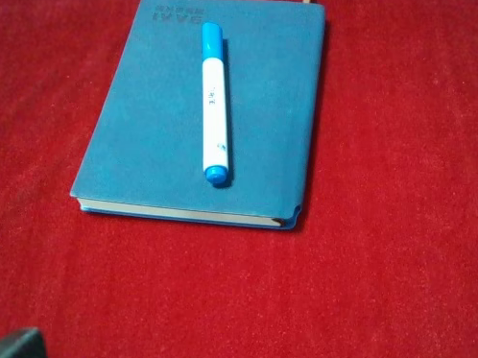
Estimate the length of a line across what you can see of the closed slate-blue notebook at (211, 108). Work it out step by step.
Actual span ~ 15.2 cm
Endpoints: (106, 97), (314, 119)
Apparent span = sqrt((314 - 106)**2 + (119 - 97)**2) = 209 px
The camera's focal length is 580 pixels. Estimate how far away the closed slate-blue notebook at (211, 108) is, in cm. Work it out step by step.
Distance from the camera = focal length * actual span / apparent span = 580 * 15.2 / 209 = 42.2 cm
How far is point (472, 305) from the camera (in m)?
0.352
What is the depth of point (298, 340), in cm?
34.3
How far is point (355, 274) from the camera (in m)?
0.365
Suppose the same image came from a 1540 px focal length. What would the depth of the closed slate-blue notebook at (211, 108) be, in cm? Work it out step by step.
Distance from the camera = focal length * actual span / apparent span = 1540 * 15.2 / 209 = 112.0 cm
